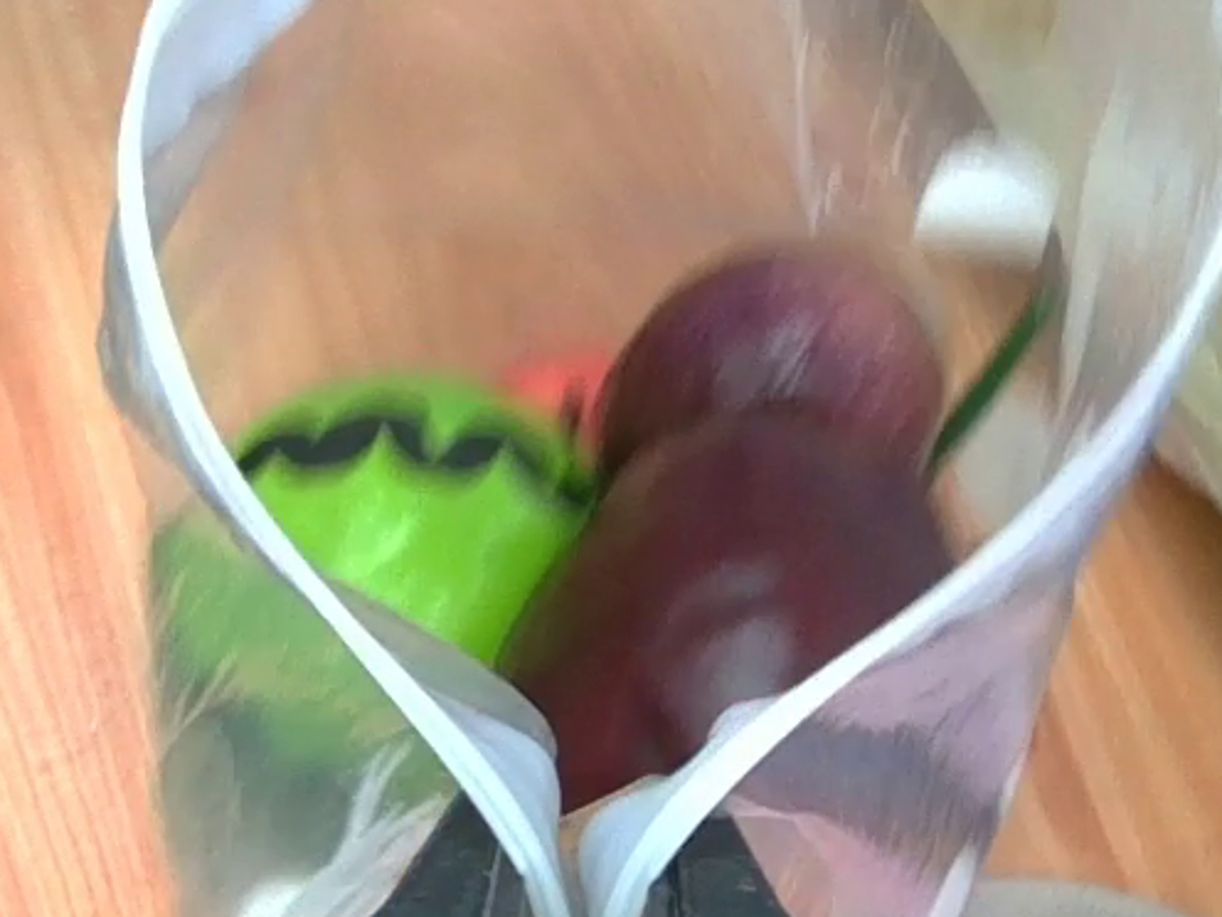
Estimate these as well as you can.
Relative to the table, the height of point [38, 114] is zero centimetres.
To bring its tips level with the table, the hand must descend twenty-three centimetres.
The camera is thirty-seven centimetres above the table.
